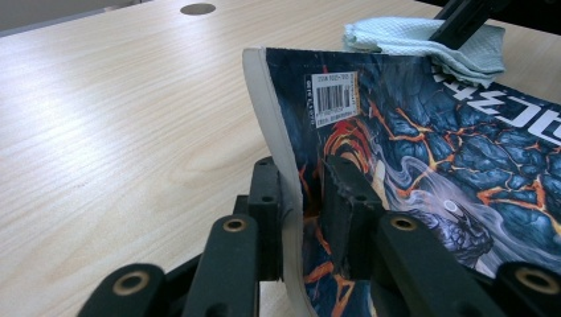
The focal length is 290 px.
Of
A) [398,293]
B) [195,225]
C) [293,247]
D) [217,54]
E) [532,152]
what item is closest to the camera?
[398,293]

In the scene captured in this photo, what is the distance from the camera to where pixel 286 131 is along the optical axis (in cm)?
8.5

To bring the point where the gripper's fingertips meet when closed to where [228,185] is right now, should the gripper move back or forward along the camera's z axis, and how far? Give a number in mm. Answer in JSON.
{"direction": "forward", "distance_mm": 66}

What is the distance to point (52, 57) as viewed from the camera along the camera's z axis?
0.299 m

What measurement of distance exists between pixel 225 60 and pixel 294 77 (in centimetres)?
22.9

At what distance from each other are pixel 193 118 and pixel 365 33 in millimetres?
165

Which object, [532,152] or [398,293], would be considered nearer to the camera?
[398,293]

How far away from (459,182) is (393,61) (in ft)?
0.285

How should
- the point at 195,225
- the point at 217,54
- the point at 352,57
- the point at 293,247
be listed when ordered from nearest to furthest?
the point at 293,247 → the point at 352,57 → the point at 195,225 → the point at 217,54

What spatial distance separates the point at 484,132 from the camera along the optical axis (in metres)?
0.198

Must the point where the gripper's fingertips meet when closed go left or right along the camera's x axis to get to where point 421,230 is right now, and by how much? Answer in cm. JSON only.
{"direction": "right", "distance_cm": 2.3}

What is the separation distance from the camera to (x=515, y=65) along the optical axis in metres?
0.295

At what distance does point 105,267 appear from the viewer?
14.2 centimetres

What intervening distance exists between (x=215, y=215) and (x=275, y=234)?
0.096m

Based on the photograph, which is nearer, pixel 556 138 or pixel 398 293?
pixel 398 293

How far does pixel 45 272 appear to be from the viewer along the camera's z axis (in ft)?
0.461

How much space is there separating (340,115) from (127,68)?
0.825 ft

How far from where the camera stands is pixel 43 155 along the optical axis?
19.8 cm

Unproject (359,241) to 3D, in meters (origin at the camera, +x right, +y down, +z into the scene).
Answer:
(0.020, 0.021, 0.074)

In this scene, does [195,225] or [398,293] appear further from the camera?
[195,225]

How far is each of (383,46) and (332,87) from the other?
0.523 ft

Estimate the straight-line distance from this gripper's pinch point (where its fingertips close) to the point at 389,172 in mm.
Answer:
73

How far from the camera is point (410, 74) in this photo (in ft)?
0.694

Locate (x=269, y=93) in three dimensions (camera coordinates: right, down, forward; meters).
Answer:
(-0.003, -0.019, 0.082)

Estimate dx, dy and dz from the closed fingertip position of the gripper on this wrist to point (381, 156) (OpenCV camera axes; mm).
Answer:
(49, -9, 52)

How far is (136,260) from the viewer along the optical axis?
14.5 cm

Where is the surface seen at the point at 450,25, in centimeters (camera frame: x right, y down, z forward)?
(13.8, -10.9, 23.2)
